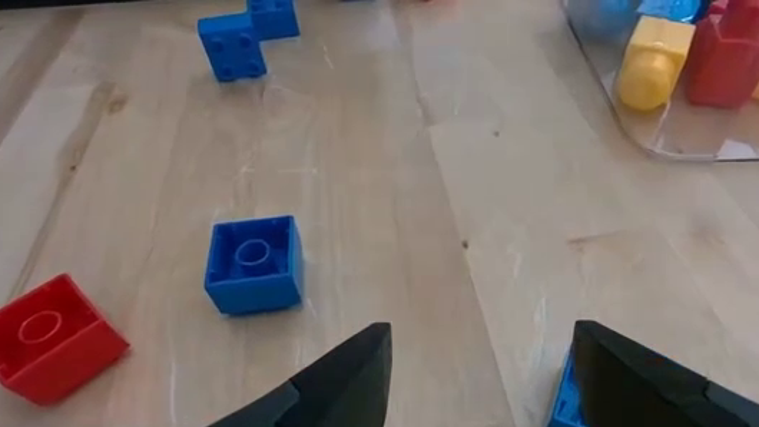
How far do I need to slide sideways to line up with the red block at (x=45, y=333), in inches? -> 5.9 inches left to line up with the red block at (x=45, y=333).
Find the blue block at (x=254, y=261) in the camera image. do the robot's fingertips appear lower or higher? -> The robot's fingertips are lower in the camera image.
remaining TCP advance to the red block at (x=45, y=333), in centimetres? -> 4.7 centimetres.
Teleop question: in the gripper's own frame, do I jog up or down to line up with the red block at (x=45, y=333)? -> To aim directly at the red block at (x=45, y=333), the end effector must shift, in its own frame, down.
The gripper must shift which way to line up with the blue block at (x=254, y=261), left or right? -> I'd say left.
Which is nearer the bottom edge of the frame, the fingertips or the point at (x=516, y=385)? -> The point at (x=516, y=385) is closer to the bottom edge than the fingertips.
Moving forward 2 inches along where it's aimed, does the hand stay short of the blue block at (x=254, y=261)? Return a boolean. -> true
